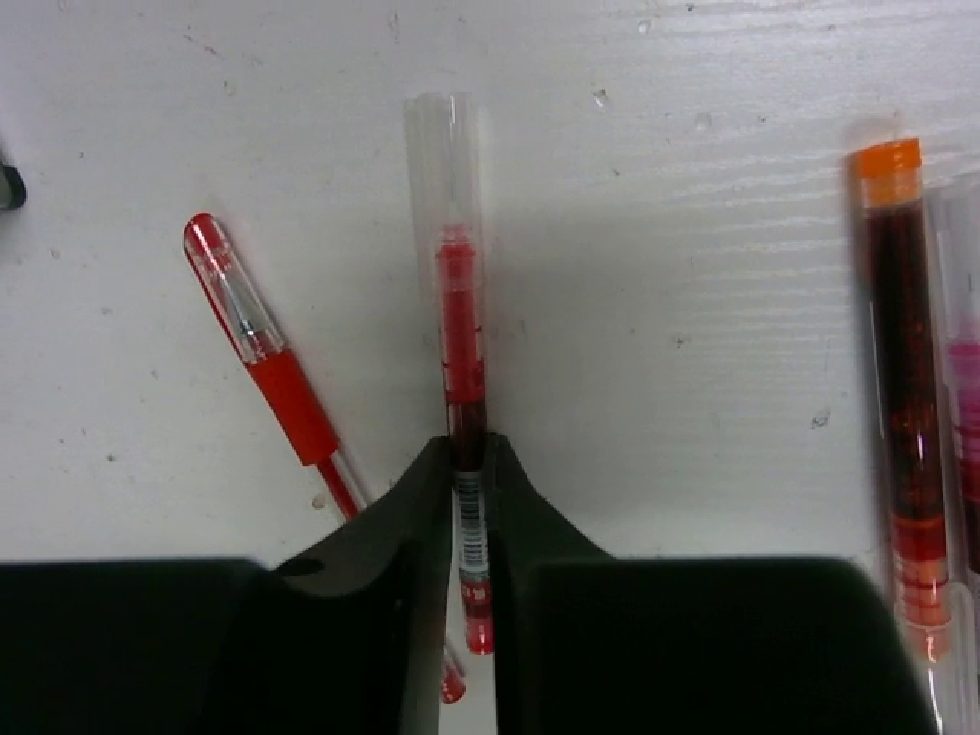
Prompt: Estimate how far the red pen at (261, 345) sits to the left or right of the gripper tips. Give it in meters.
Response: Probably 0.053 m to the left.

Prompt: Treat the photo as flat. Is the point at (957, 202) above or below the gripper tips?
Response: In the photo, the point at (957, 202) is above the gripper tips.

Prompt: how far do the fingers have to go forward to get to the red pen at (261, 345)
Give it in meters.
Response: Approximately 0.022 m.

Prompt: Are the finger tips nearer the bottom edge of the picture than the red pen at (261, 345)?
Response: Yes.

